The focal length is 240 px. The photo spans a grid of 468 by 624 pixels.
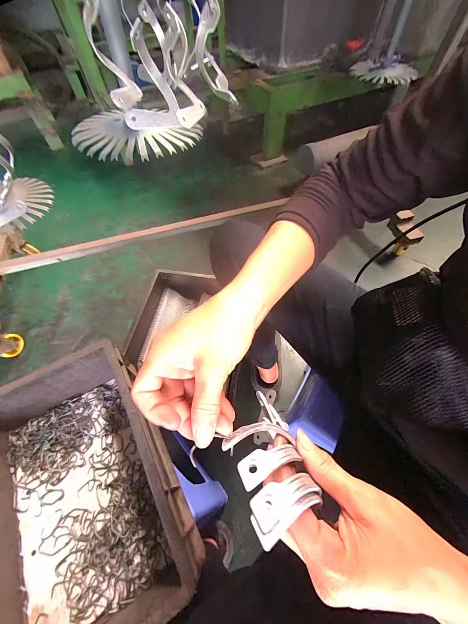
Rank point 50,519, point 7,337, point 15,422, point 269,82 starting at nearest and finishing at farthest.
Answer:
point 50,519 → point 15,422 → point 7,337 → point 269,82

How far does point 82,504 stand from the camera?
14.53 inches

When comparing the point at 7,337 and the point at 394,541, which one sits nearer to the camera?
the point at 394,541

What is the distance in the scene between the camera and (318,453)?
17.8cm

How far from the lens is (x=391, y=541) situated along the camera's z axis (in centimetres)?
14.0

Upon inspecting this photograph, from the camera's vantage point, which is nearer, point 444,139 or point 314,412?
point 444,139

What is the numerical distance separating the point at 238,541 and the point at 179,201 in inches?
55.36

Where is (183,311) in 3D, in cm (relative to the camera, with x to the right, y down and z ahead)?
(-14.5, -0.3, 69.0)

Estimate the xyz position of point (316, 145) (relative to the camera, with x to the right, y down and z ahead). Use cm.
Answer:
(38.7, -78.7, 112.6)

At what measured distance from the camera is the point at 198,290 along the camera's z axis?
2.345ft

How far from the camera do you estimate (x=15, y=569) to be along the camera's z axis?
31.5 cm

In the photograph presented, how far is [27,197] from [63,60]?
2.006 metres

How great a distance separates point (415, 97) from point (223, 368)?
0.265 metres

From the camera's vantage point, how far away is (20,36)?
1457mm

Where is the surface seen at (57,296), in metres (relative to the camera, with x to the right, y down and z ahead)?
(-0.666, -0.058, 0.902)

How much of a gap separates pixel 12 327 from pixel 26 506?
2.235 feet

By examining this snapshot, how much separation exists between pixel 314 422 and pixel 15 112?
6.757ft

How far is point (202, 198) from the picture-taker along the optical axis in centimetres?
133.9

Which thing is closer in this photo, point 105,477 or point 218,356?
point 218,356

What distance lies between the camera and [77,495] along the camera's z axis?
1.228 feet

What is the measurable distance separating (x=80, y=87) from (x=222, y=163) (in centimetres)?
156.6

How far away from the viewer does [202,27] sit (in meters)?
0.278

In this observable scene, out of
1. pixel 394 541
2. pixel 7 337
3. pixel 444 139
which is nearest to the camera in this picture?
pixel 394 541
